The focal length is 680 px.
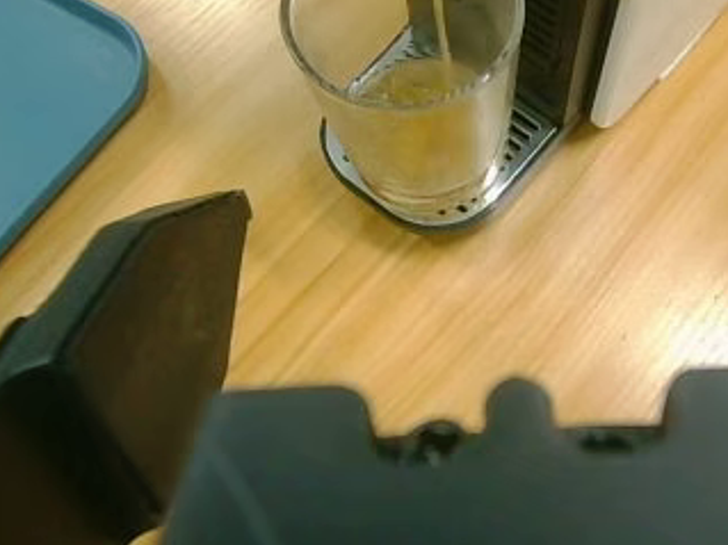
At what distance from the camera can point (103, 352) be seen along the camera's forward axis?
86 millimetres

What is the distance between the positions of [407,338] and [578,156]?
4.40 inches

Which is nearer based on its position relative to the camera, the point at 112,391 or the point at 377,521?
the point at 377,521

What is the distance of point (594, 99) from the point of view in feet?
0.877

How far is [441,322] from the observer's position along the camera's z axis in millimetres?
277

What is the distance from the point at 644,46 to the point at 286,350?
18.6 centimetres

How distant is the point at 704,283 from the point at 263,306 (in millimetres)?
183

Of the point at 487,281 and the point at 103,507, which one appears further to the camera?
the point at 487,281

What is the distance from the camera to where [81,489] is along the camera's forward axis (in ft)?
0.287

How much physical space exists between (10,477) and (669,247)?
0.256 m

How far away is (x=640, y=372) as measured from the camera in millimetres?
257

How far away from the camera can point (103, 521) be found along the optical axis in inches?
3.59

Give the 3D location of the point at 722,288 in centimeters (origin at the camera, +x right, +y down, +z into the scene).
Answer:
(14.8, 0.7, 26.2)

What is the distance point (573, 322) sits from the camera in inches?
10.54

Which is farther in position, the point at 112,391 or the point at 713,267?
the point at 713,267

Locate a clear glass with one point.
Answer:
(407, 74)

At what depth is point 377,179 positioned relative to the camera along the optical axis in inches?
9.86

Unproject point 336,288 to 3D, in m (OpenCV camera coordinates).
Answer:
(-0.011, 0.006, 0.289)
